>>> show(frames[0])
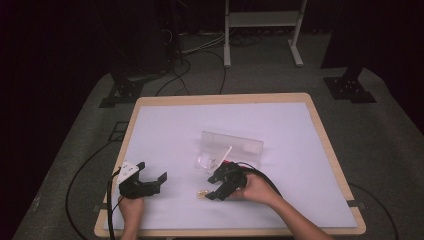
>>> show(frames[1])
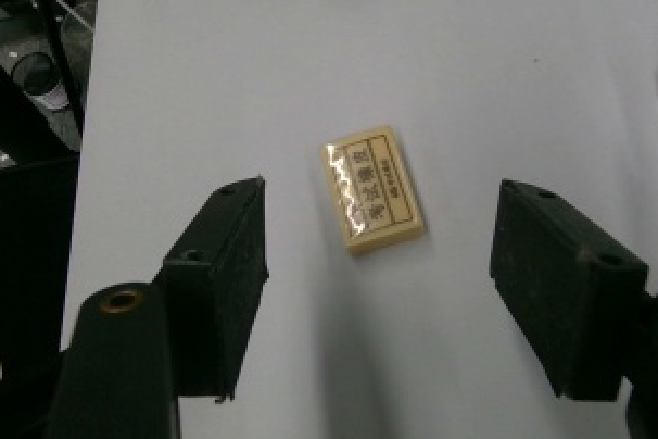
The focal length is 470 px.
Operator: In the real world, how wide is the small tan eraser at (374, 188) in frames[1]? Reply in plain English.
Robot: 2.2 cm
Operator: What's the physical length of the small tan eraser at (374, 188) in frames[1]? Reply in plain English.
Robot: Best guess, 3.3 cm.
